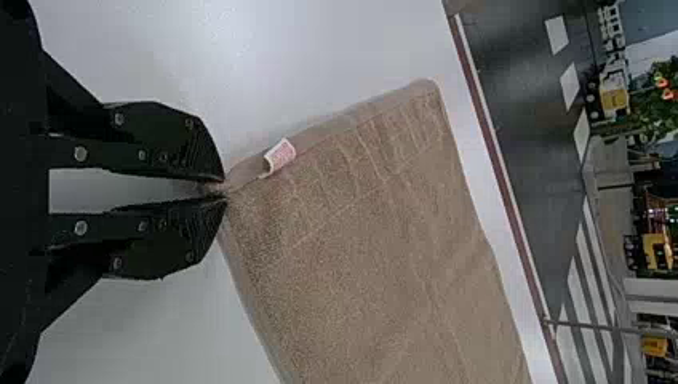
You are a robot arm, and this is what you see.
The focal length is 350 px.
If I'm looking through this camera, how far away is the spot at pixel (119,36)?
Roughly 21.4 cm.
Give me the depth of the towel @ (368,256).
Roughly 31.6 cm.
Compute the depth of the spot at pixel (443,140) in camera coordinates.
Roughly 43.5 cm.
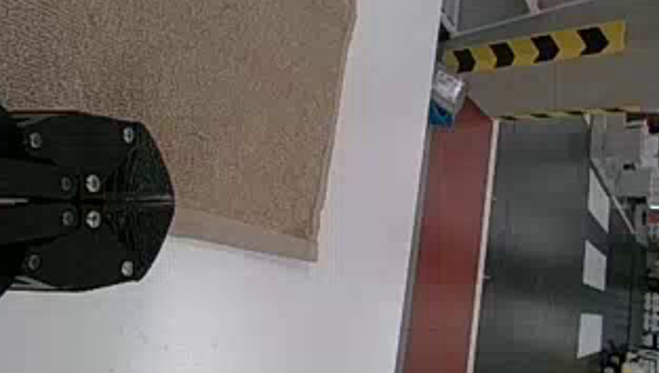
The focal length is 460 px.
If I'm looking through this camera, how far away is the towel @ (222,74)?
Roughly 28.4 cm.
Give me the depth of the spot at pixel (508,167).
Roughly 328.6 cm.
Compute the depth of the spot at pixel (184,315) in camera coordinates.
Roughly 26.3 cm.
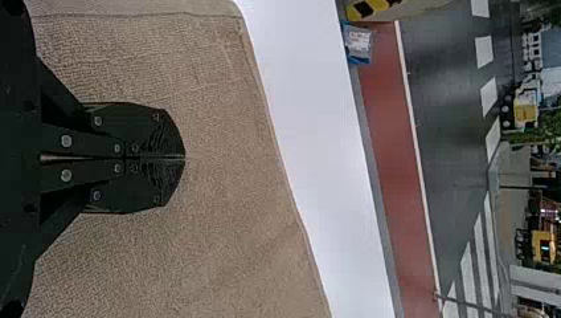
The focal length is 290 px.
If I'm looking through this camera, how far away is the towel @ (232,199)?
Roughly 25.6 cm.
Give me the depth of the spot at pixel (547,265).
Roughly 696.9 cm.
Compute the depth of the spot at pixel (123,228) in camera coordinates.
Roughly 19.2 cm.
